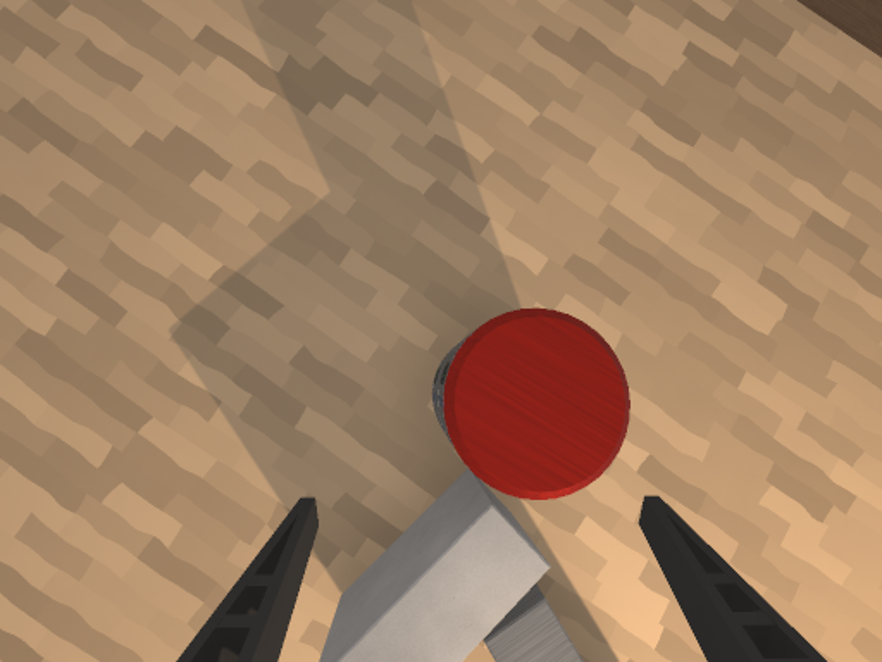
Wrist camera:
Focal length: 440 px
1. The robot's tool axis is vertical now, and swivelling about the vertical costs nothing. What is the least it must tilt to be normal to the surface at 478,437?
0 degrees
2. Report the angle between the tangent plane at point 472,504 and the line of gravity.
0 degrees
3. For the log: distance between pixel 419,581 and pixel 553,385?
10 centimeters
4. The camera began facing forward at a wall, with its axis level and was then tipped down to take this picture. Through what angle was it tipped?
83 degrees
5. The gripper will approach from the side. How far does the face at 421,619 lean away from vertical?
90 degrees
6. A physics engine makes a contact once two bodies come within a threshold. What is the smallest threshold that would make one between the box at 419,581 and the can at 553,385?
1 centimeter
